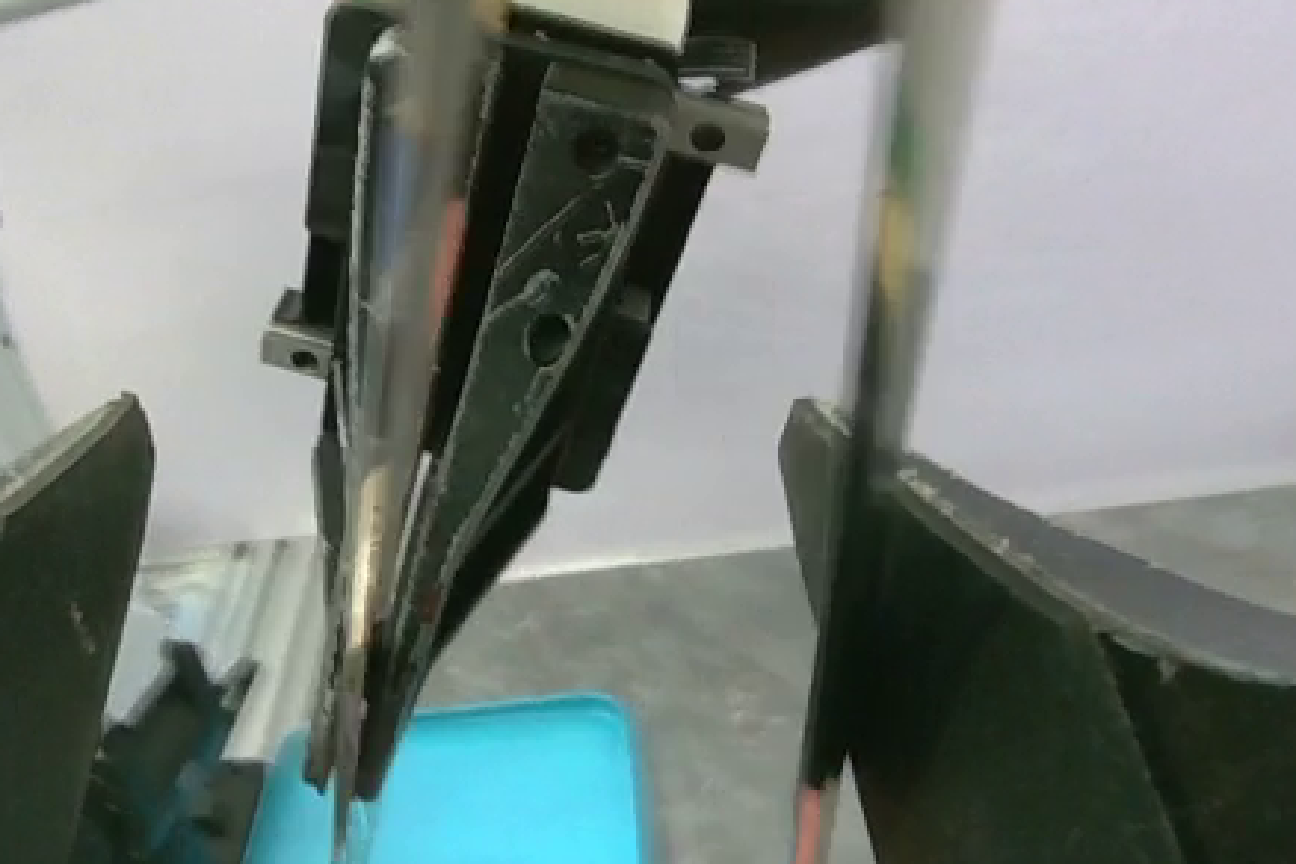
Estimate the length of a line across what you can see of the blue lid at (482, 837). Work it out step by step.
Physical size ≈ 19.6 cm
Opposite edges: (250, 837), (646, 837)
Size in the image = 646 − 250 = 396 px
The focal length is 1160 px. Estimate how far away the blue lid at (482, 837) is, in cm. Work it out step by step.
Distance = focal length × physical size ÷ size in the image = 1160 × 19.6 ÷ 396 = 57.4 cm
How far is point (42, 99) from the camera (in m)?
0.700
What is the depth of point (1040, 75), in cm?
67.5
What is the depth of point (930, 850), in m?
0.103
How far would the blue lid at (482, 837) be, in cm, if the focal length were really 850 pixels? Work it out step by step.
Distance = focal length × physical size ÷ size in the image = 850 × 19.6 ÷ 396 = 42.1 cm
